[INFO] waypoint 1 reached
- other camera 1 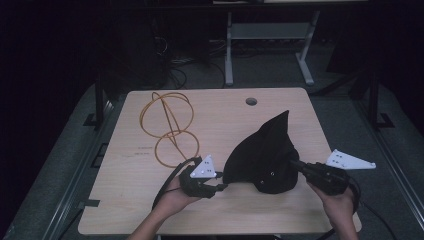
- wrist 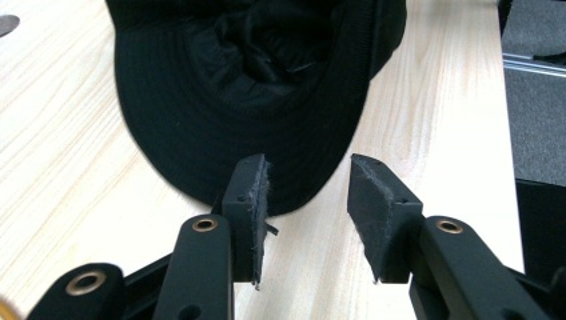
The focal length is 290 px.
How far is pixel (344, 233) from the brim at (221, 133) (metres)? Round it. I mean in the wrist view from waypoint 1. 0.12
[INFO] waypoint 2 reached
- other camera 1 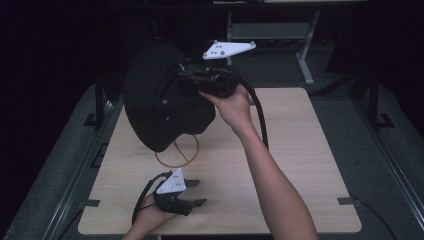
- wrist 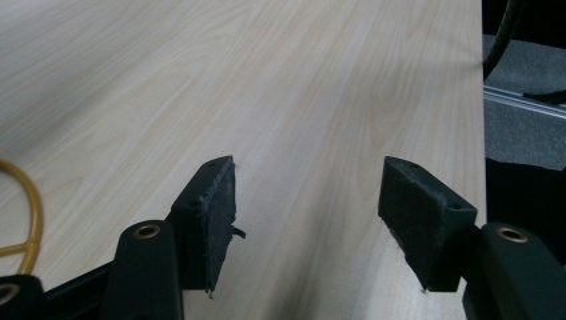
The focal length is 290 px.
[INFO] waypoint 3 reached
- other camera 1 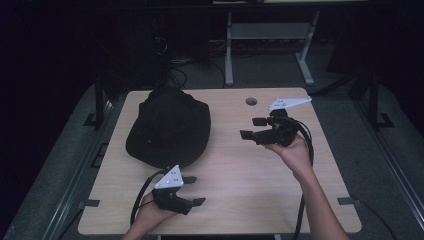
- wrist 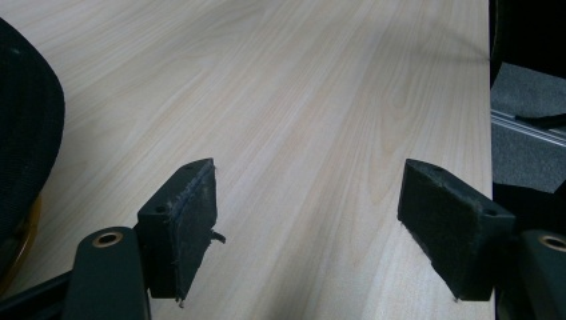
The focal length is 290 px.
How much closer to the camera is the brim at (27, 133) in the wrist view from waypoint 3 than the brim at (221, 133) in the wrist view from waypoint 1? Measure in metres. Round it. 0.12
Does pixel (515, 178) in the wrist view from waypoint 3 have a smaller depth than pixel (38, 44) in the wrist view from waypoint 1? No
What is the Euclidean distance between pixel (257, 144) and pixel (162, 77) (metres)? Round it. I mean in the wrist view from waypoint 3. 0.10
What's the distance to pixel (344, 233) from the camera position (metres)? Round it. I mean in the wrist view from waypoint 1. 0.18
